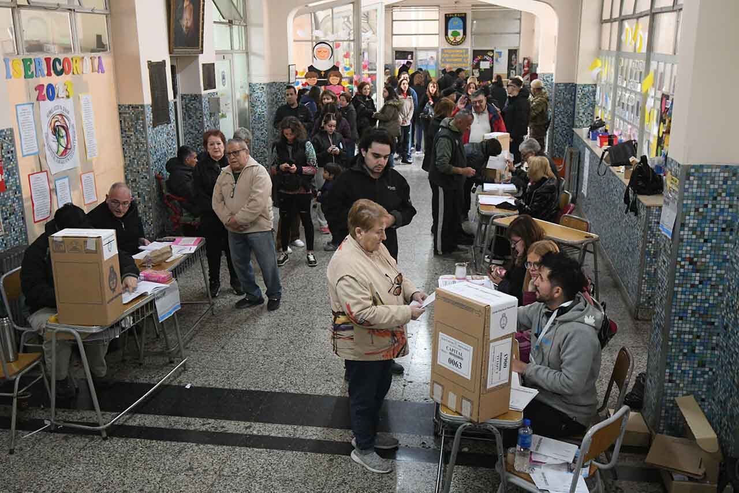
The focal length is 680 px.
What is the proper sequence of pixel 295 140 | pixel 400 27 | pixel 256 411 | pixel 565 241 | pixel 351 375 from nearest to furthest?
pixel 351 375 < pixel 256 411 < pixel 565 241 < pixel 295 140 < pixel 400 27

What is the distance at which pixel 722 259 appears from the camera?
381cm

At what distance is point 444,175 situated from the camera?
7.64 meters

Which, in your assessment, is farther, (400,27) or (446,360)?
(400,27)

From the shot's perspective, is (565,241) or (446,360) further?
(565,241)

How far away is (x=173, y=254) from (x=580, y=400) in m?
3.57

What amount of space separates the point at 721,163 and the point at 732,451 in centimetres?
157

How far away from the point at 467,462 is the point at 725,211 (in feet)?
6.75

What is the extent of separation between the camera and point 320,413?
4641 millimetres

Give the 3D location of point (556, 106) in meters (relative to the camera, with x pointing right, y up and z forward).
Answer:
(3.33, 2.49, 12.08)

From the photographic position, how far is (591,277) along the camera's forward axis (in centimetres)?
738

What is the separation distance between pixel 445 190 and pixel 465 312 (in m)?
4.81

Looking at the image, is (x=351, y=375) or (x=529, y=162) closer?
(x=351, y=375)

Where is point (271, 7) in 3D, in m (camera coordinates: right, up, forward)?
(-1.76, 4.28, 12.15)

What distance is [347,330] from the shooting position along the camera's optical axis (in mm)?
3689

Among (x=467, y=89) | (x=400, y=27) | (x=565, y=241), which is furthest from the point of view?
(x=400, y=27)

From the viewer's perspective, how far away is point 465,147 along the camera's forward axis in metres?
8.80

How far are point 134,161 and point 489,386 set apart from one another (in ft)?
18.0

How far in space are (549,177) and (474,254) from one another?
4.31ft

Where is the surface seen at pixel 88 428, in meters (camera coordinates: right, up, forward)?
(-1.80, -1.17, 4.35)

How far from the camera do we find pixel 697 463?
12.2 feet

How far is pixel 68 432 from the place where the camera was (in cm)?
445

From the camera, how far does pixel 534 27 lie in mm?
22969
